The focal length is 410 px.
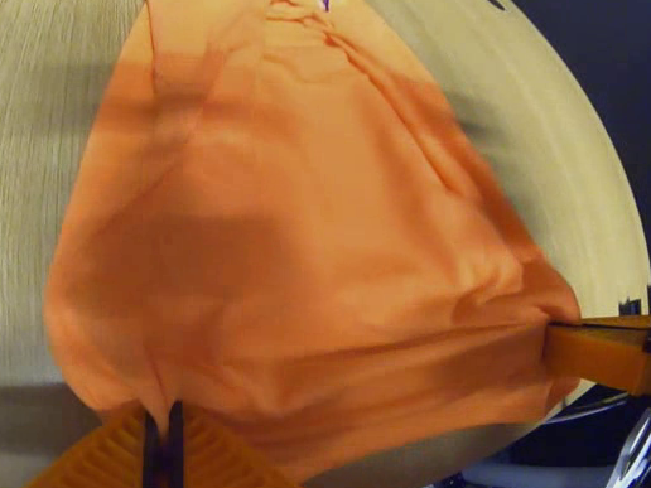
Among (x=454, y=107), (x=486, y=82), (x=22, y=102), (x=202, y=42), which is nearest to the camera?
(x=22, y=102)

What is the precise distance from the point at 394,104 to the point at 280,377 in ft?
0.714

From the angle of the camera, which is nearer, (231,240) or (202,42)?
(231,240)

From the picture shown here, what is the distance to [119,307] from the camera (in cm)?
15.0

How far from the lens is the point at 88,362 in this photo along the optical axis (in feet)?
0.444

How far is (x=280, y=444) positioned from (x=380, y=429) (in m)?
0.058

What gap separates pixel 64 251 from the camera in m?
0.149

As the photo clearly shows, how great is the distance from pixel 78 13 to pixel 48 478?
305 millimetres

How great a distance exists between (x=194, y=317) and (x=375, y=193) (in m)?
0.133

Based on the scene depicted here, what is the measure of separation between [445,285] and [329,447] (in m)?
0.116

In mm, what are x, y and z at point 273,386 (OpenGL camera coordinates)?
(-19, -72, -171)

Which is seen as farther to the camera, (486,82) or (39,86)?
(486,82)

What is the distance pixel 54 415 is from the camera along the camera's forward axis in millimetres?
133

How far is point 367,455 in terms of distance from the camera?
0.651ft

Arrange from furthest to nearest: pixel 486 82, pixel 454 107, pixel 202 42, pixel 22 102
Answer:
pixel 486 82, pixel 454 107, pixel 202 42, pixel 22 102

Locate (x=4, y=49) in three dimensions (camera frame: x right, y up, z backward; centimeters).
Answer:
(-18.6, 14.7, -16.6)

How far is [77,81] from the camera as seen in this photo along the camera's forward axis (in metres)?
0.186

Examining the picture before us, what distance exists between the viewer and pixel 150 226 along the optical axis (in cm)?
17.0

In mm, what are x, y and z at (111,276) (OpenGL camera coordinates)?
(-90, -17, -154)

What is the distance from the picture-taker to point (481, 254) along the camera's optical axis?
248 mm

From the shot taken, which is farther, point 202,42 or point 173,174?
point 202,42

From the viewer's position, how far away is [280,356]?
0.177 meters

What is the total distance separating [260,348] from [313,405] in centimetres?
4.2
